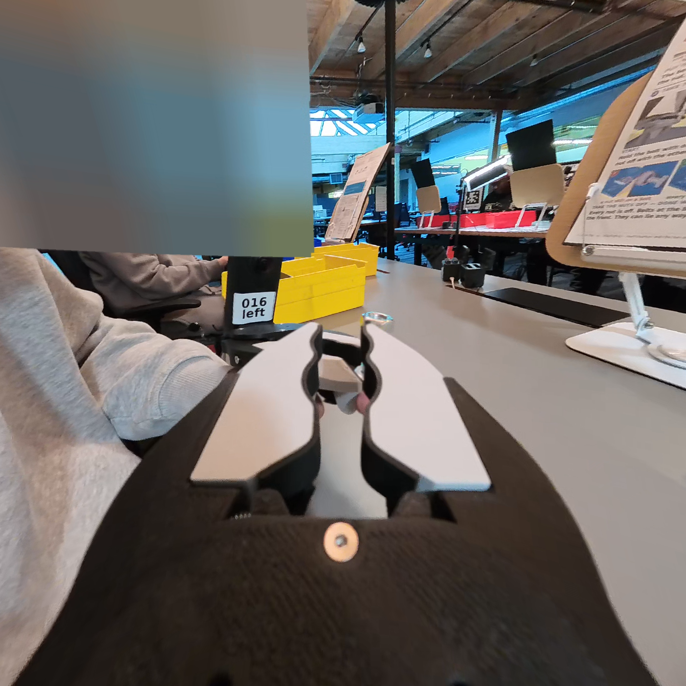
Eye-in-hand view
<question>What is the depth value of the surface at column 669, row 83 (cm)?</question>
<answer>approx. 32.7 centimeters</answer>
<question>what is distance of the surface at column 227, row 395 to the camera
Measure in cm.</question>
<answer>approx. 8.6 centimeters</answer>
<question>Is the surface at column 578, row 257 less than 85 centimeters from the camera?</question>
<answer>yep</answer>
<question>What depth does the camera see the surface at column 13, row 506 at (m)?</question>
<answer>approx. 0.171 meters</answer>
